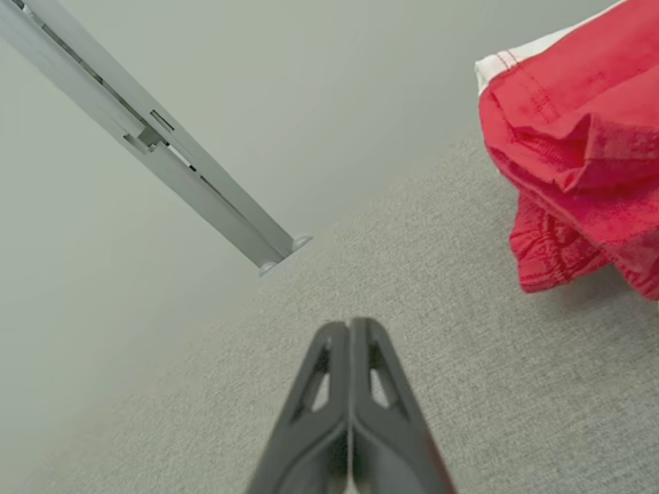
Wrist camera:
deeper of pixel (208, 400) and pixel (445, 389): pixel (208, 400)
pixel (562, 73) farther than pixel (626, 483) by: 7cm
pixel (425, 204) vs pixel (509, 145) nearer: pixel (509, 145)
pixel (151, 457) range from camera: 37cm
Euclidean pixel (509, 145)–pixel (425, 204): 14cm
